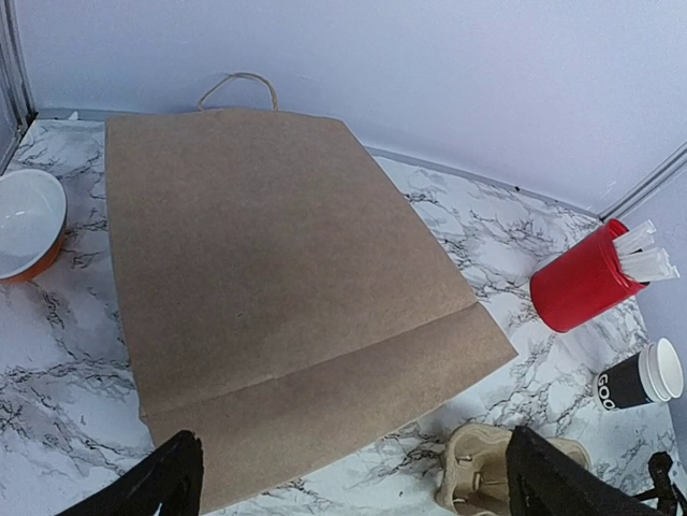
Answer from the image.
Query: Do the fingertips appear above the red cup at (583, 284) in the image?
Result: no
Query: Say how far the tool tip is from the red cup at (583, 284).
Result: roughly 43.4 cm
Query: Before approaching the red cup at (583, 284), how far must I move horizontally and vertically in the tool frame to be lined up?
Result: right 30.1 cm / down 10.4 cm
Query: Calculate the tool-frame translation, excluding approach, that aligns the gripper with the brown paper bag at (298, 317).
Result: left 3.3 cm / down 3.3 cm
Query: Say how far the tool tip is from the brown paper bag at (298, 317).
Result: roughly 13.1 cm
